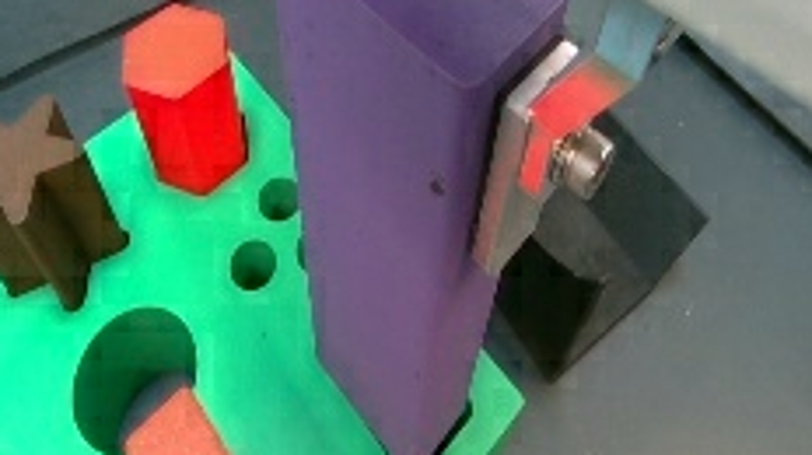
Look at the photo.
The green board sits 23.0 cm from the camera.
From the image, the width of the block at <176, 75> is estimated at 4.5 cm.
